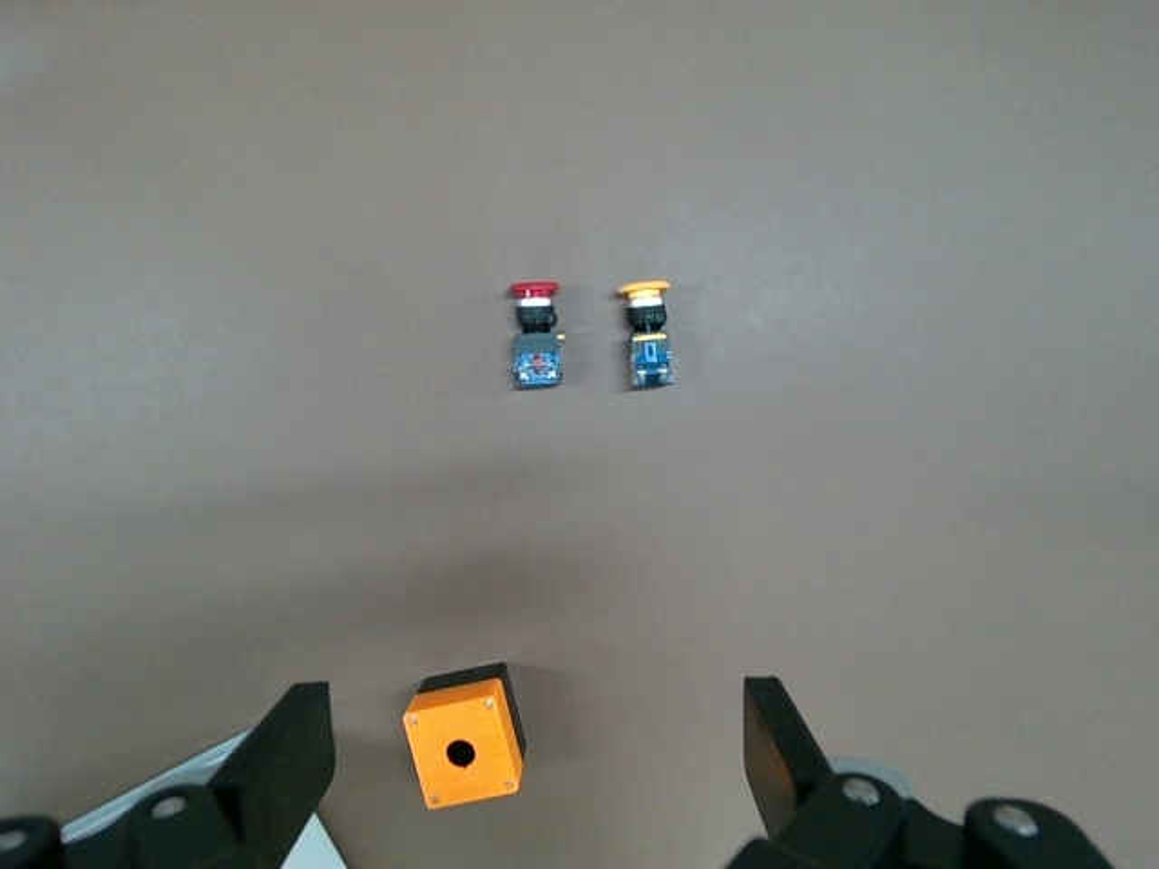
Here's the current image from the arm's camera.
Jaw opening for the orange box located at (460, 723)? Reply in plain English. To grasp the orange box located at (460, 723), the gripper must open about 8.4 cm.
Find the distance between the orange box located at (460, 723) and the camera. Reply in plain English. The orange box located at (460, 723) sits 51.6 cm from the camera.
